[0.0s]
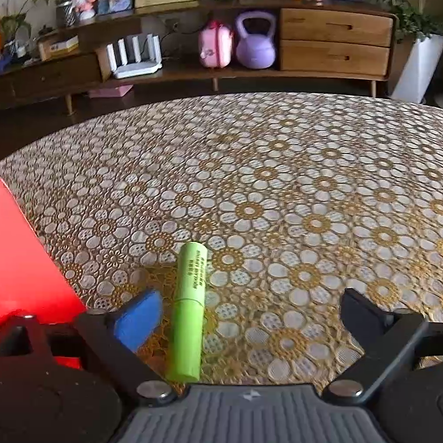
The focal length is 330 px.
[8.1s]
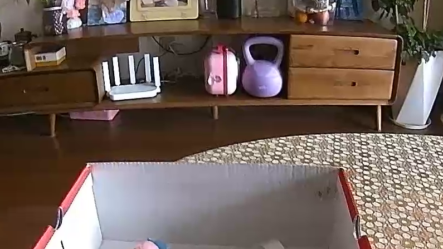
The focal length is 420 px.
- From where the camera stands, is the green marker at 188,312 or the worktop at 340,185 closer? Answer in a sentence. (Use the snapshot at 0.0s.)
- Between the green marker at 188,312 and the worktop at 340,185, the one more in the foreground is the green marker.
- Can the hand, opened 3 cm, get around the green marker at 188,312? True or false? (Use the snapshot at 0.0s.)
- true
